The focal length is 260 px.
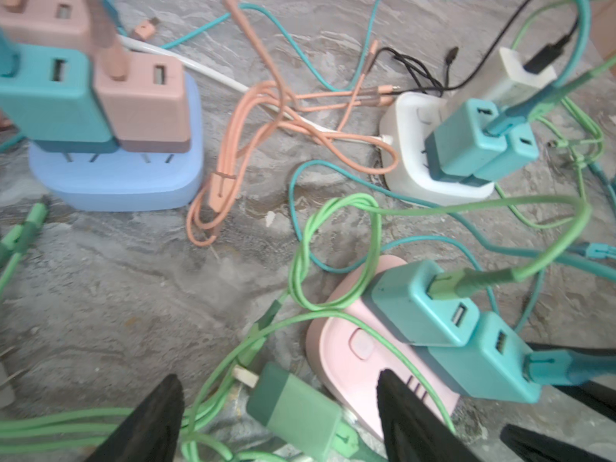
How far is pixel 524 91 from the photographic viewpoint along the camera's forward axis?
0.699ft

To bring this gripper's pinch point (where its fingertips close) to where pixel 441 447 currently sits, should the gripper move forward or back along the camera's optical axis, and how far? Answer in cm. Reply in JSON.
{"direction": "back", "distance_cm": 2.9}

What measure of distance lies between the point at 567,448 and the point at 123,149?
283mm

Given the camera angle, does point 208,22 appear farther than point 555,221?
No

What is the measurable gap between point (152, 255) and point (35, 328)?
0.07 meters

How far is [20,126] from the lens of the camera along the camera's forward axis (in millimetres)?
112

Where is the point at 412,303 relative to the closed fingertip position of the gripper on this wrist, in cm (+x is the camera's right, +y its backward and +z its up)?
(6.4, -4.6, 1.8)

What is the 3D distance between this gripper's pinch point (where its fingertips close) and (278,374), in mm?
47

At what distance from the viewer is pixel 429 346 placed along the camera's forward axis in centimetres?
15.7

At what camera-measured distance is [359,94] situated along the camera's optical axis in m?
0.26

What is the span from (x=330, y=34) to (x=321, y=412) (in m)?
0.33

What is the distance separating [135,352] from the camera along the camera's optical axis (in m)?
0.15

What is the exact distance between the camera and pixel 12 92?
0.320 ft

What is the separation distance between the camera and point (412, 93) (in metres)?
0.26

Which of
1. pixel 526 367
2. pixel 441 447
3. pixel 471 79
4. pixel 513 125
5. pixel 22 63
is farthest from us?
pixel 471 79

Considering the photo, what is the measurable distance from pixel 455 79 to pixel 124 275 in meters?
0.40

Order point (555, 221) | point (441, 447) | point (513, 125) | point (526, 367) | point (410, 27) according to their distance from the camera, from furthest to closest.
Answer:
point (410, 27) > point (555, 221) > point (513, 125) > point (526, 367) > point (441, 447)

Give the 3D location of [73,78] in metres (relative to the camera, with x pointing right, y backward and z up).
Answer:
(-0.106, -0.107, 0.064)

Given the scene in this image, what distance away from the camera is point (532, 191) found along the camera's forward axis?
1.058 feet

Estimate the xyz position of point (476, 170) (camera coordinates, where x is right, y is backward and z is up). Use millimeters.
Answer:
(131, -221, 44)

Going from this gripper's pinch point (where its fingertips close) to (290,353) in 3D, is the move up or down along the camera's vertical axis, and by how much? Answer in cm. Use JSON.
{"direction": "down", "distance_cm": 2.8}

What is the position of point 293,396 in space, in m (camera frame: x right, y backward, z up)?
(-0.008, -0.132, -0.080)

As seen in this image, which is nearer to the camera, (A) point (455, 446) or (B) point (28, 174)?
(A) point (455, 446)

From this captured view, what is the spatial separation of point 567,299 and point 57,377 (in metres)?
0.43

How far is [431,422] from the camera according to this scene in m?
0.07

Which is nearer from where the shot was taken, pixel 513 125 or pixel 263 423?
pixel 263 423

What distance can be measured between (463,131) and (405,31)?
211mm
